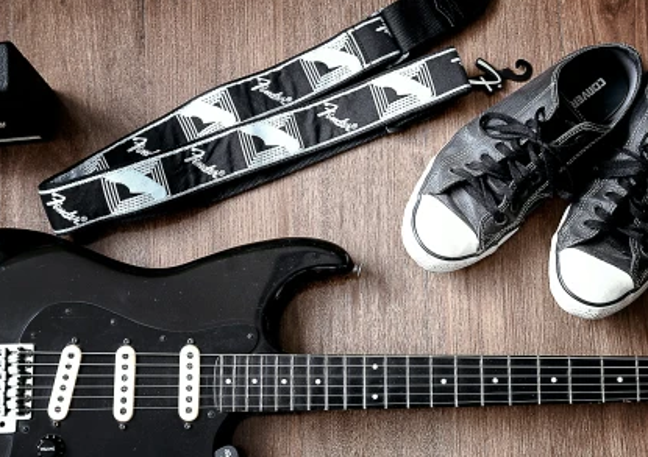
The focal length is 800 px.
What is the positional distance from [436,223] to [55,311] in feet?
1.69

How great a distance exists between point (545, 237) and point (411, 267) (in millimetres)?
205

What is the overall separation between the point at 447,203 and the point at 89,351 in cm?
51

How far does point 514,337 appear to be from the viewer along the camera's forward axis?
3.78 feet

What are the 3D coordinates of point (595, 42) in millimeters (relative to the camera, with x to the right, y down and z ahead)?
(425, -291, 1233)

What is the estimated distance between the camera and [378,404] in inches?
41.1

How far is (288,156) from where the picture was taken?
1184mm

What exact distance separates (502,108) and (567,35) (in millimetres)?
190

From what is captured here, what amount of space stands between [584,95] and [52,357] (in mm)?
808

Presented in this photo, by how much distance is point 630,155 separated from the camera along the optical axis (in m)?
1.10

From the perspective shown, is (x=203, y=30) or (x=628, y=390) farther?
(x=203, y=30)

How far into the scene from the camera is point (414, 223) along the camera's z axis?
1133mm

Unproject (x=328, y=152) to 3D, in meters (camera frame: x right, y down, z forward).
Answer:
(0.01, -0.11, 1.20)

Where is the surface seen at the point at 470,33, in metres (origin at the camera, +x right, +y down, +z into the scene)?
(0.23, -0.30, 1.24)

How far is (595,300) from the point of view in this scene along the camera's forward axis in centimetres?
109

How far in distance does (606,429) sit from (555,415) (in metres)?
0.08

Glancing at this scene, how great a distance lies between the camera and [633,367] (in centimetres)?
104

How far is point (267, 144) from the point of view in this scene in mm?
1186

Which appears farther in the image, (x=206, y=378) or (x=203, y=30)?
(x=203, y=30)

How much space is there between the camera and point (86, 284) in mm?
1063
